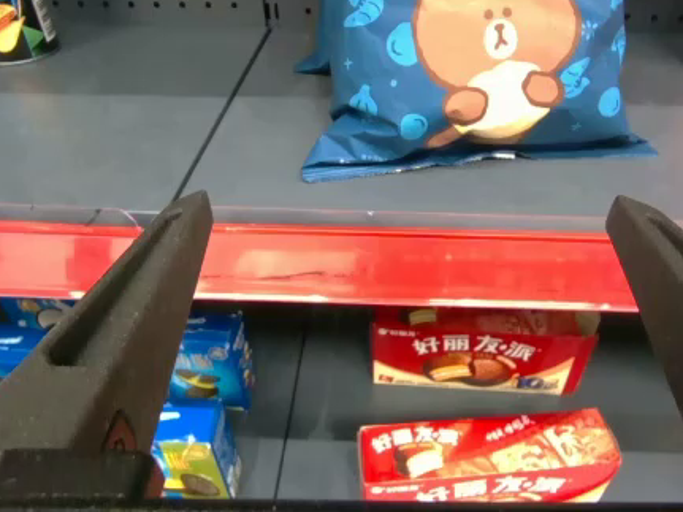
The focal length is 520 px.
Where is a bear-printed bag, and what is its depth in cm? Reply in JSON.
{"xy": [471, 43], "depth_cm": 26.3}
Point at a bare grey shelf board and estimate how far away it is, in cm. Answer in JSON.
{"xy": [341, 403], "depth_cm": 63.4}
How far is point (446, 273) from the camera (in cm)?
27.1
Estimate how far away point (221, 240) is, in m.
0.267
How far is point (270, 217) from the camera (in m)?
0.272
